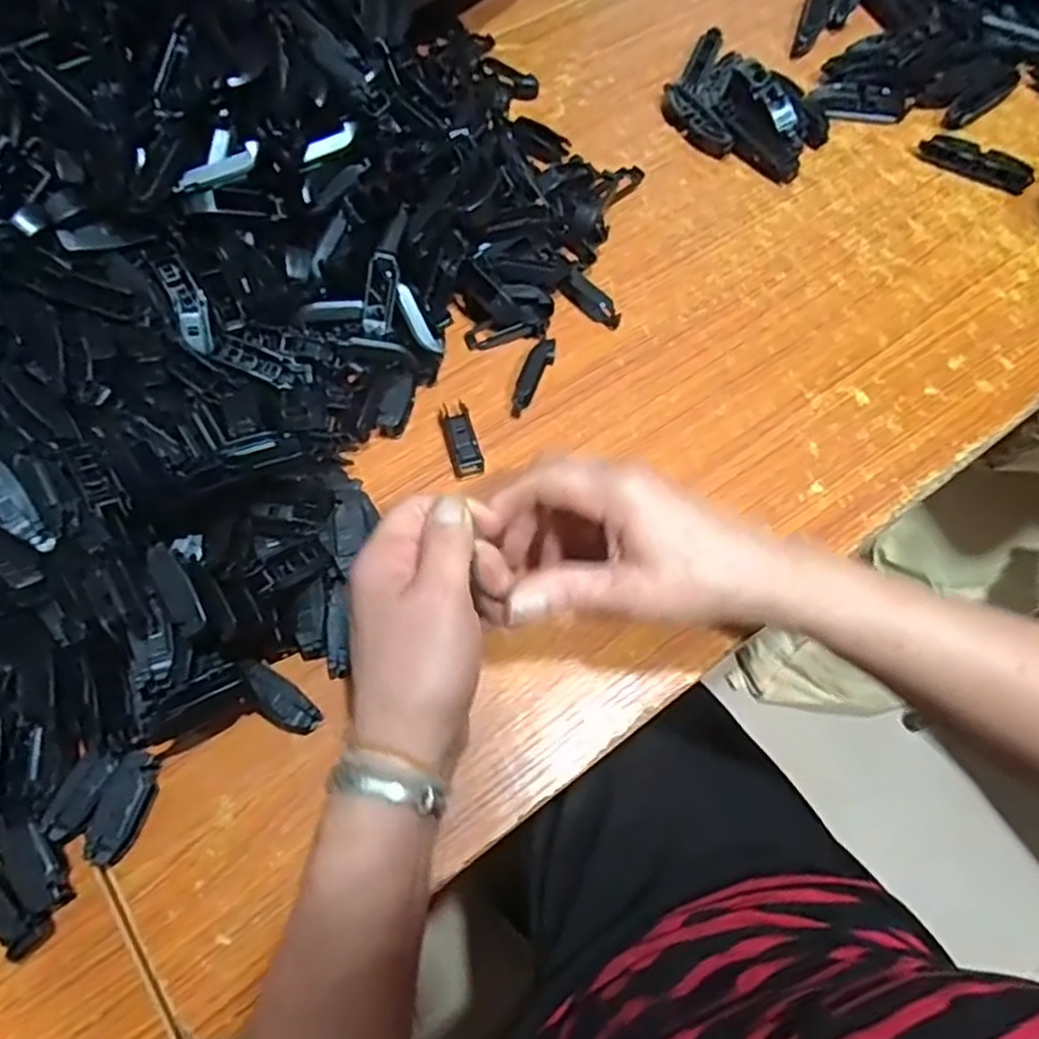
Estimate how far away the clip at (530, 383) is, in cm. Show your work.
Edge pixels: (554, 338), (511, 414)
Physical size ≈ 5.5 cm
Size in the image = √((554 - 511)² + (414 - 338)²) = 87 px
Focal length ≈ 710 px
Distance from the camera = focal length · physical size / size in the image = 710 · 5.5 / 87 = 44.9 cm
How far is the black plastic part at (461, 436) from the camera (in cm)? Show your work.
Edge pixels: (445, 407), (467, 478)
Physical size ≈ 4.5 cm
Size in the image = √((467 - 445)² + (478 - 407)²) = 74 px
Distance from the camera = focal length · physical size / size in the image = 710 · 4.5 / 74 = 43.2 cm
